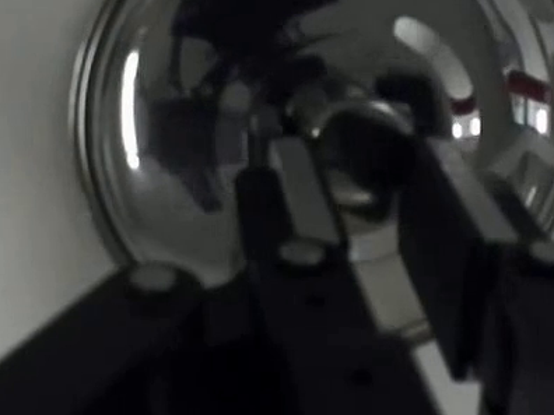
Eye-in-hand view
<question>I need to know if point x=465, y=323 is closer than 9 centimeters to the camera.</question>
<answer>No.</answer>
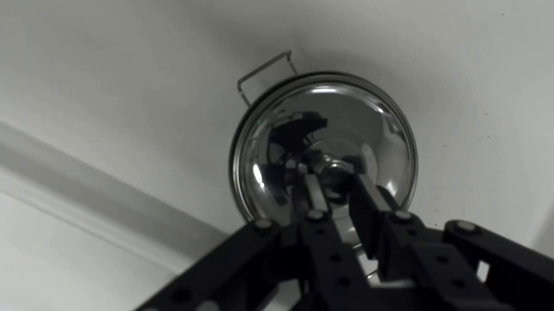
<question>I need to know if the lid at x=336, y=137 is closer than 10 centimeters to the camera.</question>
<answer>No.</answer>
